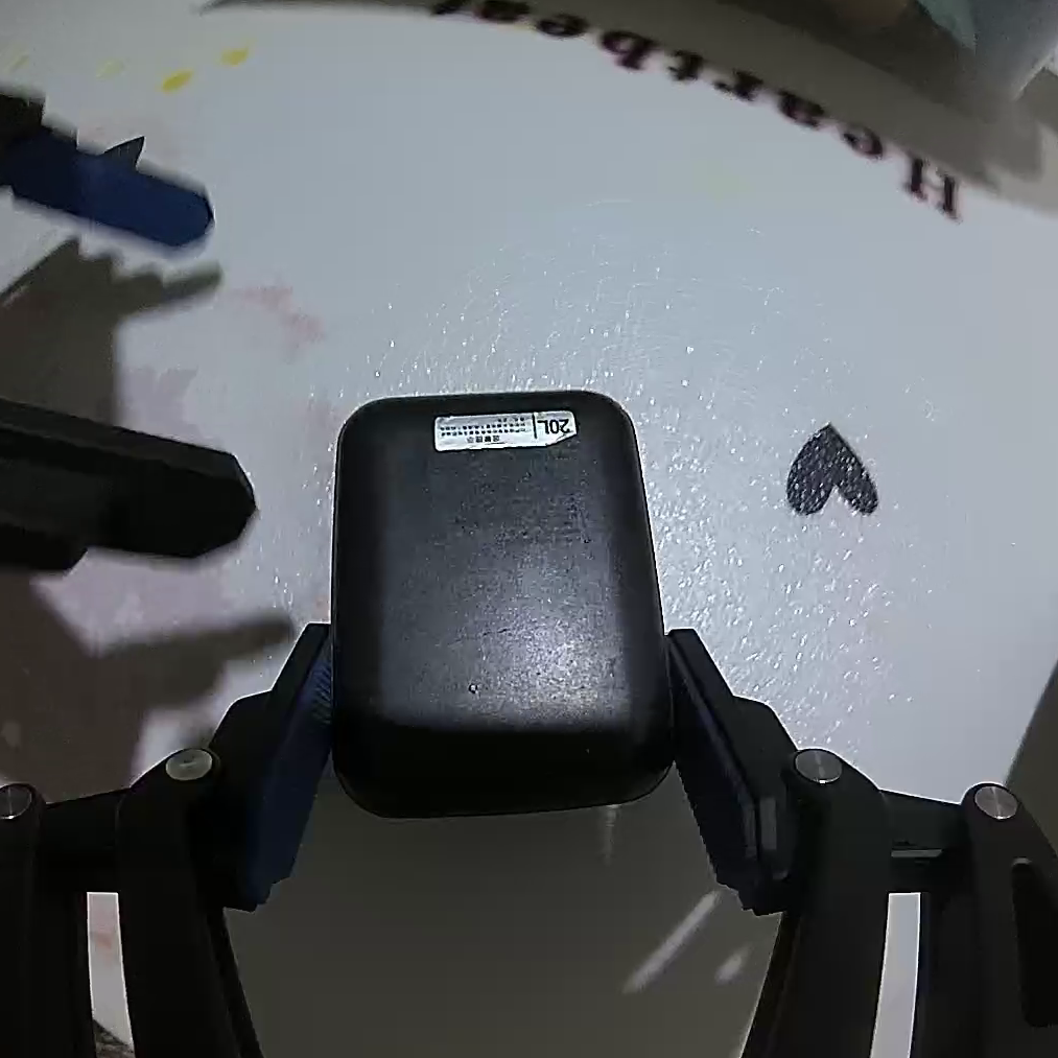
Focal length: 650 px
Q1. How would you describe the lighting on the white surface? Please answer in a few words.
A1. Uneven, with glare and dark shadows

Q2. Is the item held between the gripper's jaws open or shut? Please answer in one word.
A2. Shut

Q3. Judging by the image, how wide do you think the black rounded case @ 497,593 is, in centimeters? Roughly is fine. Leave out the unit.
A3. 6

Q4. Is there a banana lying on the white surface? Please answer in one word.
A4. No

